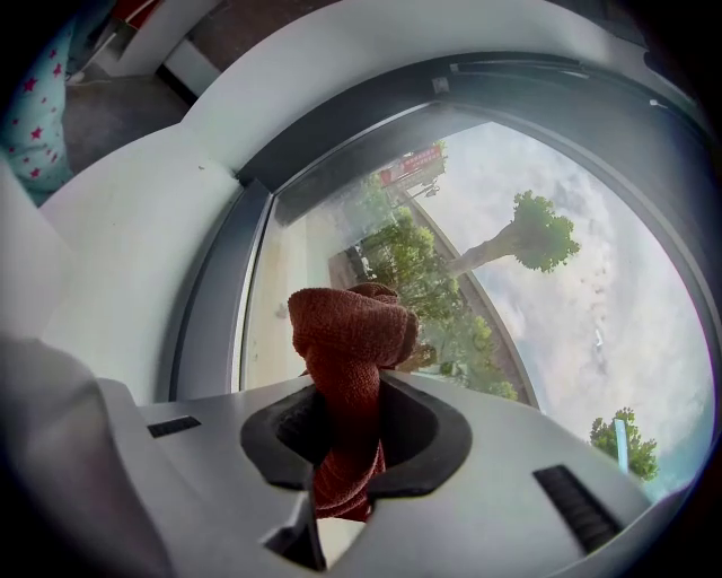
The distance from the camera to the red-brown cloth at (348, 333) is 7.9 cm.
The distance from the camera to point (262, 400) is 5.9 cm.
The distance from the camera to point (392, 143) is 41.4 cm.
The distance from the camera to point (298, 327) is 8.1 cm.
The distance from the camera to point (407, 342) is 8.2 cm.
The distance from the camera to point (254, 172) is 40.5 cm.
